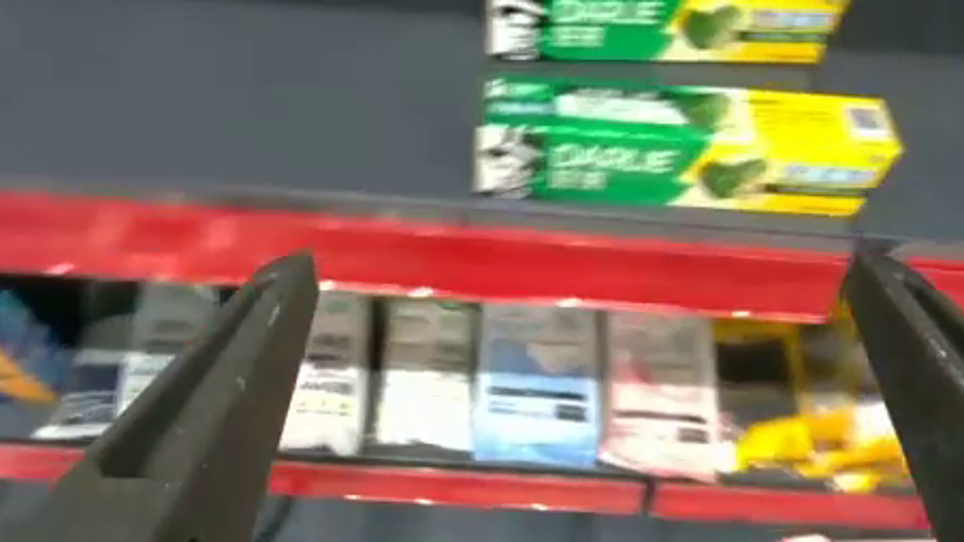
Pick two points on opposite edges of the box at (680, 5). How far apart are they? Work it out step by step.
True size ≈ 18.6 cm
Endpoints: (489, 3), (843, 8)
Size in the image = √((843 − 489)² + (8 − 3)²) = 354 px
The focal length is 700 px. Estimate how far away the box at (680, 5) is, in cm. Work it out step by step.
Depth = focal length × true size ÷ size in the image = 700 × 18.6 ÷ 354 = 36.8 cm
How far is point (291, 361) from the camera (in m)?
0.11
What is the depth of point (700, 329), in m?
0.76
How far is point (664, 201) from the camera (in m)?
0.33
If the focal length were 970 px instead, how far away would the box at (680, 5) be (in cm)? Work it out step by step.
Depth = focal length × true size ÷ size in the image = 970 × 18.6 ÷ 354 = 51.0 cm
